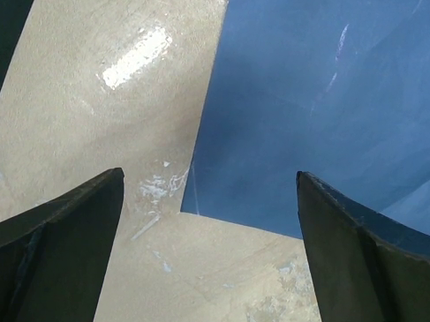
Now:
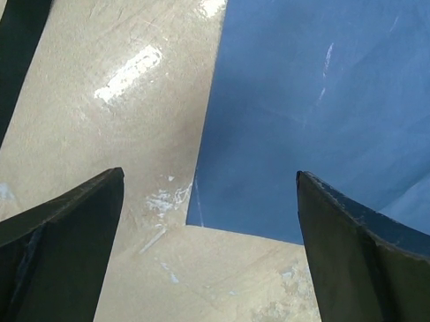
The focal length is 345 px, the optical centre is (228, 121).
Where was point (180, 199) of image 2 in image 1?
[175, 186]
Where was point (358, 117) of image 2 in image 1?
[370, 108]
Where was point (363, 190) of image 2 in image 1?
[370, 186]
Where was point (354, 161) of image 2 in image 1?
[363, 155]
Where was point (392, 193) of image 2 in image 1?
[401, 191]
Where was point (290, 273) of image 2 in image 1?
[288, 268]
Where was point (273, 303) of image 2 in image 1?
[268, 298]
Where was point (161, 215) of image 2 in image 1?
[154, 202]
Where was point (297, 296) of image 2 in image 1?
[294, 292]
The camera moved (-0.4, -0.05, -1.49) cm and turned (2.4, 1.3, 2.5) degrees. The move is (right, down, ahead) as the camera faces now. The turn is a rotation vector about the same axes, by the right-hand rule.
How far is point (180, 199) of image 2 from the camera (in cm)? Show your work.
In image 1: (175, 186)
Lens distortion: small
Corrected for the turn = (175, 186) rotated by (-2.4, -1.3, -2.5) degrees = (170, 204)
Parallax in x = 170 − 180 = -10 px
Pixels from centre = 170 − 228 = -58 px
Depth = (focal length × move right − pixels from centre × move ahead) ÷ parallax = (345 × (-0.4) − (-58) × (-1.49)) ÷ (-10) = (-138 − 86.42) ÷ (-10) = -224.42 ÷ (-10) = 22.4 cm
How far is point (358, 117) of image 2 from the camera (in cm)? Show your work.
In image 1: (370, 108)
Lens distortion: small
Corrected for the turn = (370, 108) rotated by (-2.4, -1.3, -2.5) degrees = (360, 117)
Parallax in x = 360 − 358 = 2 px, too small to triangulate
Estimated depth ≈ 22.5 cm
